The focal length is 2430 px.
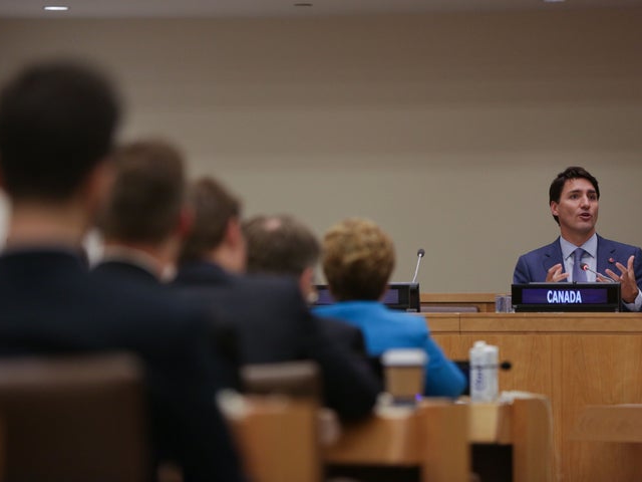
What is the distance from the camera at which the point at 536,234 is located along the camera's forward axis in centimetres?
1841

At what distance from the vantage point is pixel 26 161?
2990 mm

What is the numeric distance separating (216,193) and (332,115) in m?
13.5

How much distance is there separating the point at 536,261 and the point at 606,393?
2.85m

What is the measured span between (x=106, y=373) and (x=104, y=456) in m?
0.11

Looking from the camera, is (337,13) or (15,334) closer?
(15,334)

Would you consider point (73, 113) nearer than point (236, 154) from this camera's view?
Yes

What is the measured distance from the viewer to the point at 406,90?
1864 cm

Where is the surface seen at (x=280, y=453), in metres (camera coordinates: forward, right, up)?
(3.55, -0.06, -0.31)

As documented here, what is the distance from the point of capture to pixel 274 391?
13.0ft

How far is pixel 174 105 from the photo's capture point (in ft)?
62.2

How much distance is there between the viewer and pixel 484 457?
7.96 m

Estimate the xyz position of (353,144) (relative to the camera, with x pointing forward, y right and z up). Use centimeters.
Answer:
(1872, 25, 74)

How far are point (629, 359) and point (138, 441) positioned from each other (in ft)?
27.1

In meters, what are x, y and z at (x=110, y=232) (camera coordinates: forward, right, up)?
(3.77, -0.33, 0.01)

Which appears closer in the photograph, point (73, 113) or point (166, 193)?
point (73, 113)

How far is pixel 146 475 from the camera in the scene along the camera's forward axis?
304 cm

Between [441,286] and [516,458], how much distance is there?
11.0 meters

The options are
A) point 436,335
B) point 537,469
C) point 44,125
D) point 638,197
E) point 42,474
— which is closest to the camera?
point 42,474

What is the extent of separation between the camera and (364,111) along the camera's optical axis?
61.4 ft

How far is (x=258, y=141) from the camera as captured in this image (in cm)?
1889

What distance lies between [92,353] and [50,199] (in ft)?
0.96

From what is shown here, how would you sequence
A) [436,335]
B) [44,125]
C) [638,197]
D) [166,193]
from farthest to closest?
[638,197]
[436,335]
[166,193]
[44,125]
